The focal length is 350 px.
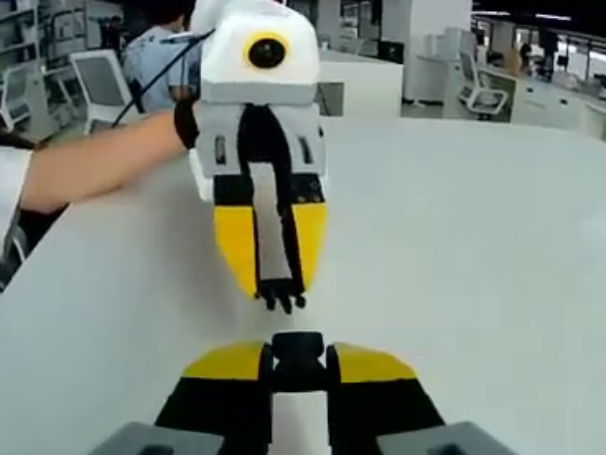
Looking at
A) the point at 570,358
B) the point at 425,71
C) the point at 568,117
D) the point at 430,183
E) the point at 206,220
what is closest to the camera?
the point at 570,358

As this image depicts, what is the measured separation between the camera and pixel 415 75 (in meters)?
4.054

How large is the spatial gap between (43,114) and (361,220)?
3205 millimetres

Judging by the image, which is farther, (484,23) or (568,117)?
(484,23)

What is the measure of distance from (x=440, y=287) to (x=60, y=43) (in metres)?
5.628

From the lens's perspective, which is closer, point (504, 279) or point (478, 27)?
point (504, 279)

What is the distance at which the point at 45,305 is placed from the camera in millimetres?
182

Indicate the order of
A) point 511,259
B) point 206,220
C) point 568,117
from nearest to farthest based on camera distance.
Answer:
point 511,259, point 206,220, point 568,117

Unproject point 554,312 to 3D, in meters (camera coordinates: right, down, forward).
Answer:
(0.172, 0.063, 0.188)

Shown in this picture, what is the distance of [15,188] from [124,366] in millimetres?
266

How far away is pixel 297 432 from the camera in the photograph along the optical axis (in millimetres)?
134

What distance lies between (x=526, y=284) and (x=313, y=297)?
158 millimetres

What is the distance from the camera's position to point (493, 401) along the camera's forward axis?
14.0 centimetres

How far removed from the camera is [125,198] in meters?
0.325

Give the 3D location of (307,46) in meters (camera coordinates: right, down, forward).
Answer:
(0.003, -0.113, 0.196)

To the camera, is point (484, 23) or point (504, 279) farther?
point (484, 23)

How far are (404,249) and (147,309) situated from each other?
18.9 cm

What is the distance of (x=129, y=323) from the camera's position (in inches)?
7.21

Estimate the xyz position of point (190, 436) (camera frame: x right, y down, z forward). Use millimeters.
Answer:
(-22, 42, 58)

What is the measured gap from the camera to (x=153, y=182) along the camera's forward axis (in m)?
0.362

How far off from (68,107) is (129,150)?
4.020 metres

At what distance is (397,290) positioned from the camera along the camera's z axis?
0.718 ft

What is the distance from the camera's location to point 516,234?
27.7cm
